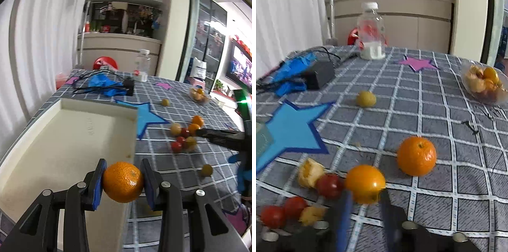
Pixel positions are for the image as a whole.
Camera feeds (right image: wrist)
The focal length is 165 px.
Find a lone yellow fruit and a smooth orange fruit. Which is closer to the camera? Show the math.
Lone yellow fruit: pixel (366, 98), depth: about 22.5 cm
Smooth orange fruit: pixel (365, 183), depth: about 11.5 cm
Depths: 11.5 < 22.5
Closer: smooth orange fruit
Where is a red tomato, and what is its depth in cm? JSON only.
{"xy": [330, 185], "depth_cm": 14.0}
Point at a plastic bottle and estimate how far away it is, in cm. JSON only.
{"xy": [371, 31], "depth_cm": 32.8}
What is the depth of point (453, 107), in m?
0.228
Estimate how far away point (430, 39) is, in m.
1.110
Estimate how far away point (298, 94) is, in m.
0.288
